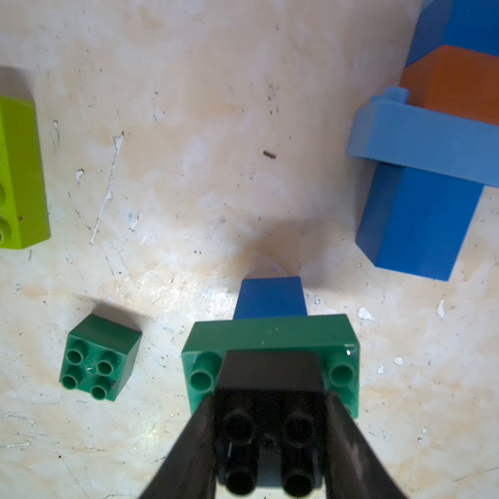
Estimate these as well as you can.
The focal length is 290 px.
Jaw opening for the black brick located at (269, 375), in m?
0.031 m.
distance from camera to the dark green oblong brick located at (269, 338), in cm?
10.3 cm.
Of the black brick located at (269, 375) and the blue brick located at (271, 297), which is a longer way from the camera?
The blue brick.
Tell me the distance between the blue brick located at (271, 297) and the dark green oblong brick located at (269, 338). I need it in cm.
3.5 cm.
